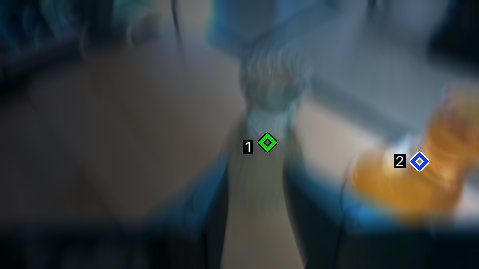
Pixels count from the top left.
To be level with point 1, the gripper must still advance 37 mm.
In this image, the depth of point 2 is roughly 135 mm.
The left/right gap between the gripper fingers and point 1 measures 7 mm to the right.
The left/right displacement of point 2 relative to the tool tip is 92 mm to the right.
